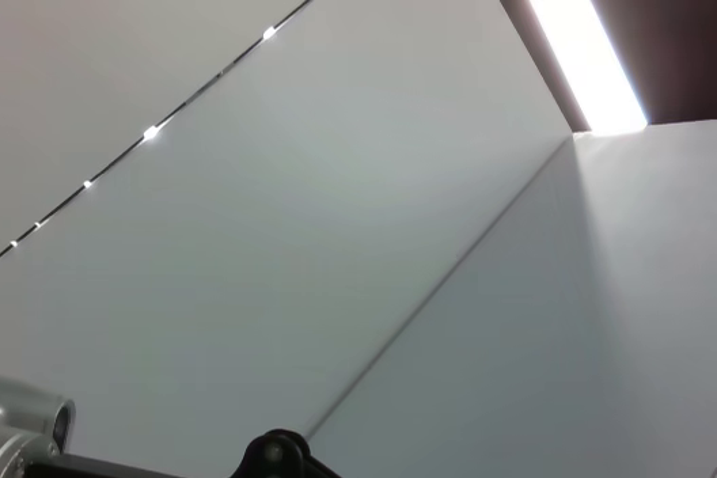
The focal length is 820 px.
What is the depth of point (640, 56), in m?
3.028
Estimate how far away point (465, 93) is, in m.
1.026
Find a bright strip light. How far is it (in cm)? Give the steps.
Position in the image: (576, 34)
Edge pixels: (564, 75), (613, 51)
Size in the image = √((613 - 564)² + (75 - 51)²) = 55 px
Real size ≈ 21.7 cm
Depth = focal length · real size / size in the image = 820 · 21.7 / 55 = 323.5 cm
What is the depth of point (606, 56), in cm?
300.7
